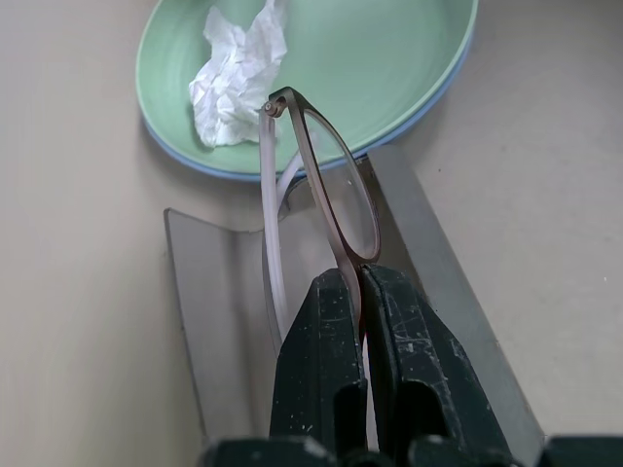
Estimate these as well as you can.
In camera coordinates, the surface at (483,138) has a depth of 18.7 centimeters.
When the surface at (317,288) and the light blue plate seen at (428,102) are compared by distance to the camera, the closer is the surface at (317,288).
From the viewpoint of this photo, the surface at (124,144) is 25.0 centimeters away.
